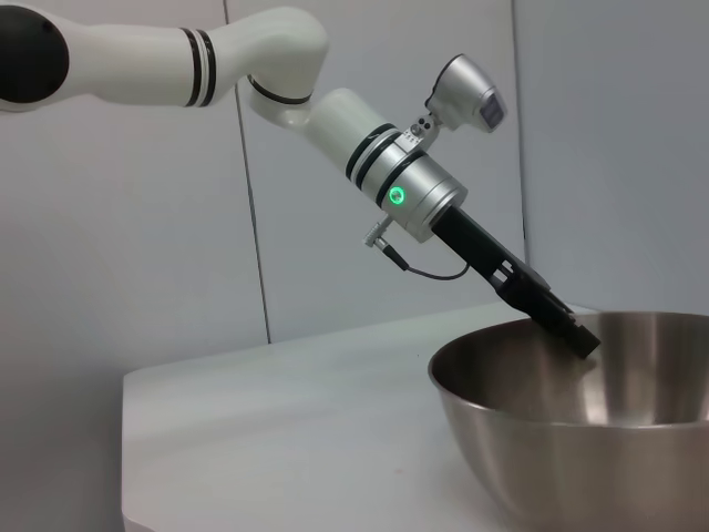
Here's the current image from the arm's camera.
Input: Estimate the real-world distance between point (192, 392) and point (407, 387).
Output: Roughly 24.2 centimetres.
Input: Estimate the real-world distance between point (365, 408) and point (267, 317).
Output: Roughly 31.7 centimetres.
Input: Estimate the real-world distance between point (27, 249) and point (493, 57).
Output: Roughly 68.2 centimetres.
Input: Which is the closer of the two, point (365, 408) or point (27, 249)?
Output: Point (365, 408).
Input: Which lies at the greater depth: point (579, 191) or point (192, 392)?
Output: Point (579, 191).
